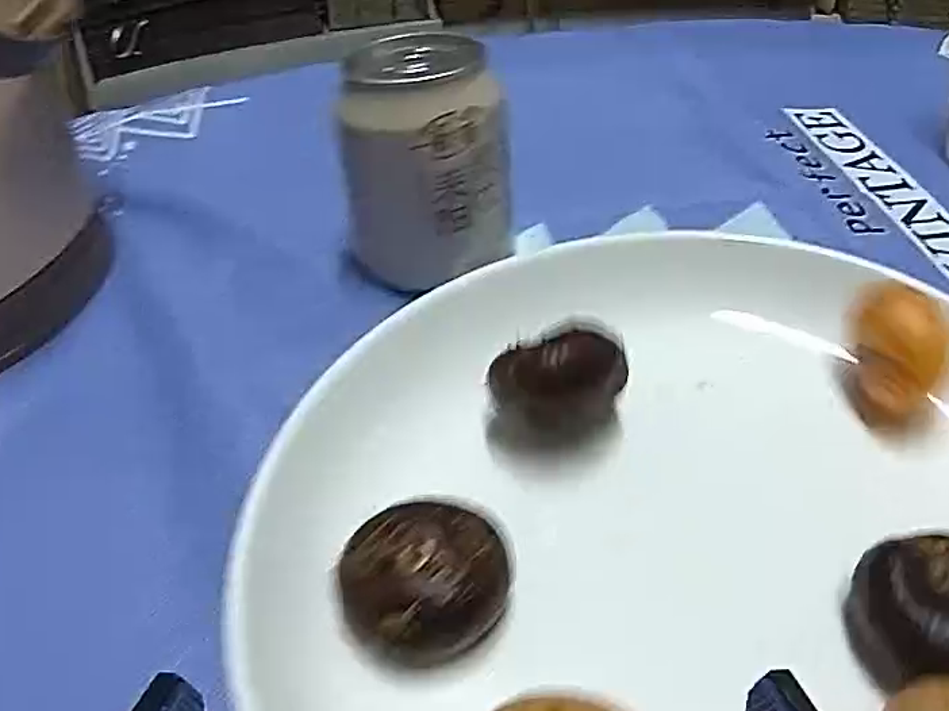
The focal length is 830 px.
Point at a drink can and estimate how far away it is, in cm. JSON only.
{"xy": [427, 176], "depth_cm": 28.4}
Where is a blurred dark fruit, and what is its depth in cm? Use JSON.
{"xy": [558, 372], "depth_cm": 23.6}
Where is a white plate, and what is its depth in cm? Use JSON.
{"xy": [745, 545], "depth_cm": 22.6}
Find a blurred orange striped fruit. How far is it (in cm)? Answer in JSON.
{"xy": [896, 349], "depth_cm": 23.6}
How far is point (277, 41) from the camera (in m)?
1.171
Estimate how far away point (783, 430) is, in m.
0.252
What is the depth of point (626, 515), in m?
0.236
